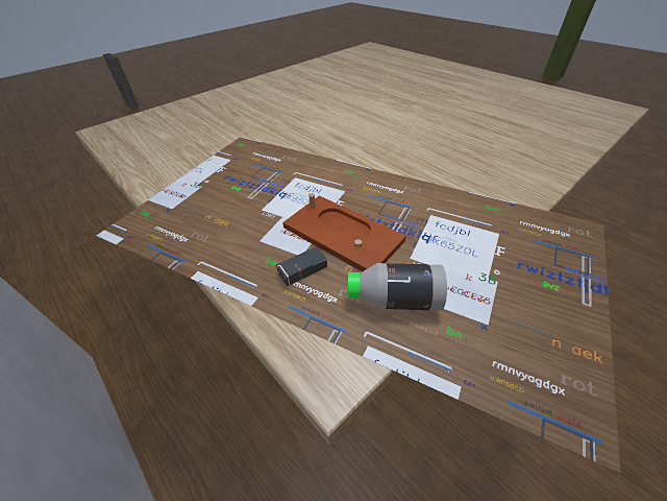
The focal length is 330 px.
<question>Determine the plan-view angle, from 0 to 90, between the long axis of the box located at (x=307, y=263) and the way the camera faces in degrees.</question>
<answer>59°</answer>
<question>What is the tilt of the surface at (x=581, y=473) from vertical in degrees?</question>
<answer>90°</answer>
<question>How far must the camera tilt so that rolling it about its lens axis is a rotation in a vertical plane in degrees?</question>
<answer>45°</answer>
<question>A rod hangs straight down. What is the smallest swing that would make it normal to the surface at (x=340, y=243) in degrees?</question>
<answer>0°</answer>
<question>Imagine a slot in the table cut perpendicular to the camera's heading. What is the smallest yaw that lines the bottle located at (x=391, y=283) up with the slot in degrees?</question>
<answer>3°</answer>
